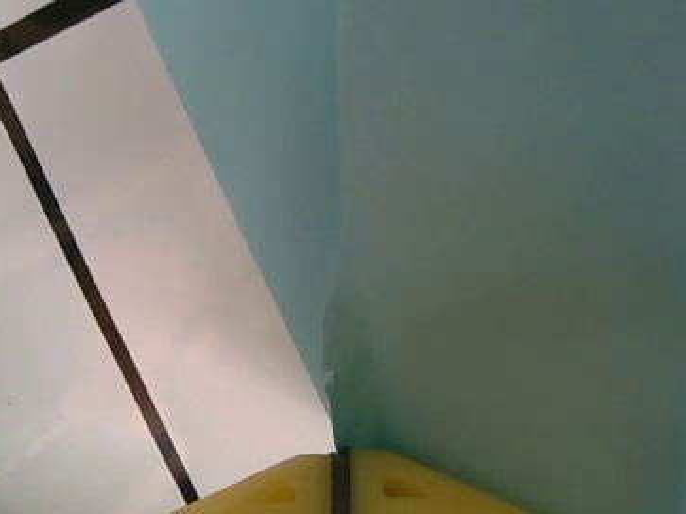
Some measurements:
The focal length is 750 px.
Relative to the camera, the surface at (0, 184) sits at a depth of 11.7 centimetres.
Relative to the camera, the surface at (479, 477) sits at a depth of 8.4 centimetres.
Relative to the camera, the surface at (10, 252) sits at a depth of 12.3 centimetres.
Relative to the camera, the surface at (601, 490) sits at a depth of 7.8 centimetres.
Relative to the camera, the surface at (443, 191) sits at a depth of 7.4 centimetres.
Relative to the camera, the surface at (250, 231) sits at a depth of 9.9 centimetres.
